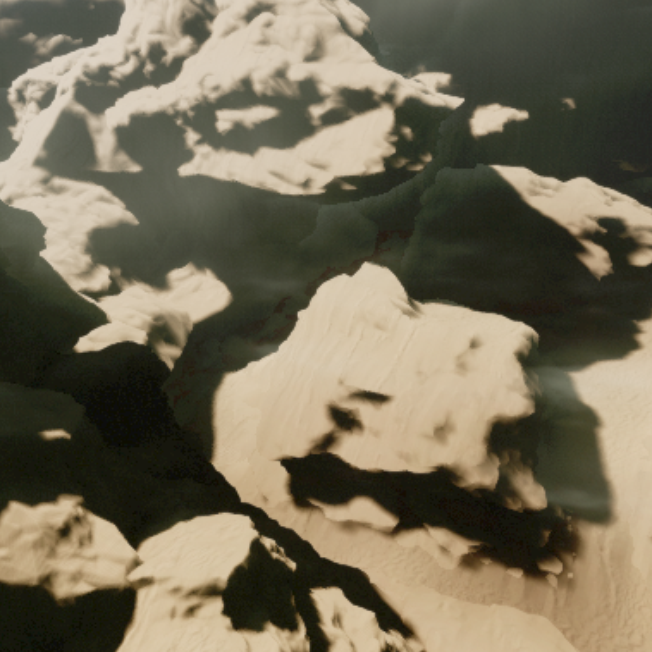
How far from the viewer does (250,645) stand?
1364 centimetres

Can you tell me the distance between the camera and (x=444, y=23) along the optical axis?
82444mm

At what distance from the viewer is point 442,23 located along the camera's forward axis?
271 ft

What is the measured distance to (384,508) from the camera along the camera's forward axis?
1153 inches

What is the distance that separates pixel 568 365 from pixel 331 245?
1068 inches

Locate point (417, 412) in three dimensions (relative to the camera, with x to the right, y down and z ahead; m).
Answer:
(4.64, 4.72, 29.85)

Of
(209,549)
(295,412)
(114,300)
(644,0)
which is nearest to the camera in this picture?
(209,549)

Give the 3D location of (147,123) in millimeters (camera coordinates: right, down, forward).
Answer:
(-16647, -18221, 51528)

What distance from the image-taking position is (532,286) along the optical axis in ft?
160

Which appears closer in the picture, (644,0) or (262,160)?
(262,160)

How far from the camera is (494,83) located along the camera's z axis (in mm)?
75342

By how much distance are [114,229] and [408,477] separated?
33846 mm

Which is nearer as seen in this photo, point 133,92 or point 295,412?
point 295,412

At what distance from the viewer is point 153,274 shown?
48753 millimetres

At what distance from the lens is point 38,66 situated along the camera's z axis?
64.4 metres

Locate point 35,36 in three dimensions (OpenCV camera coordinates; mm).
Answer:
(-37912, -36899, 72264)

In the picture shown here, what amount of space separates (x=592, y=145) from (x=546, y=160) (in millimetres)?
4889

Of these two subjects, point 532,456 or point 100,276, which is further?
point 100,276

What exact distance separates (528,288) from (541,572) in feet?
87.5

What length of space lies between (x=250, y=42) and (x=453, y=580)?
45.5m

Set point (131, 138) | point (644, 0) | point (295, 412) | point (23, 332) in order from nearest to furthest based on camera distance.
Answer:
point (23, 332) → point (295, 412) → point (131, 138) → point (644, 0)

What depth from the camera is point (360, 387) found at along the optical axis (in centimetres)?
3141

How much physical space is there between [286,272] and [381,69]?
1785 centimetres
